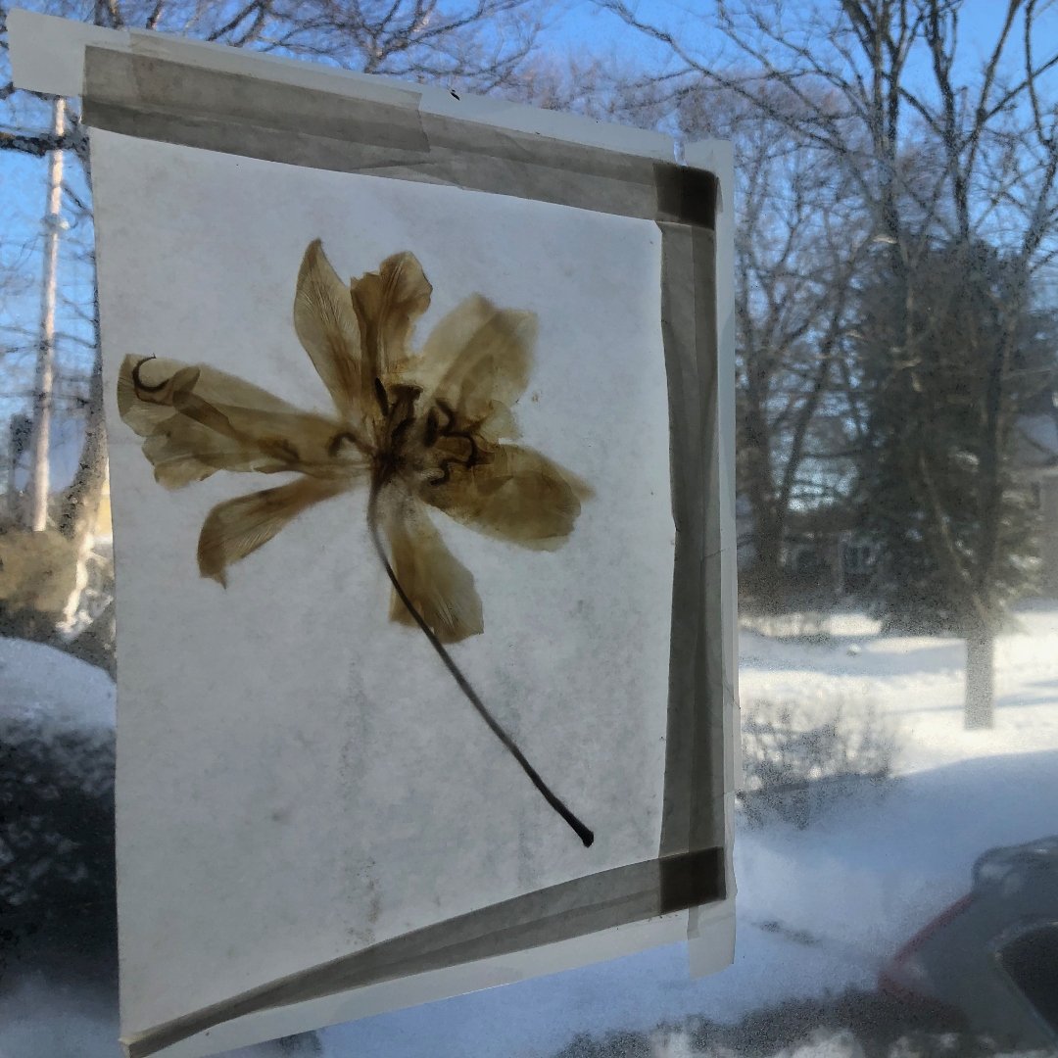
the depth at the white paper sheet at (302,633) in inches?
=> 14.7 inches.
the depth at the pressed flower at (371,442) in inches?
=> 14.9 inches.
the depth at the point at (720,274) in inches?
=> 17.1 inches.
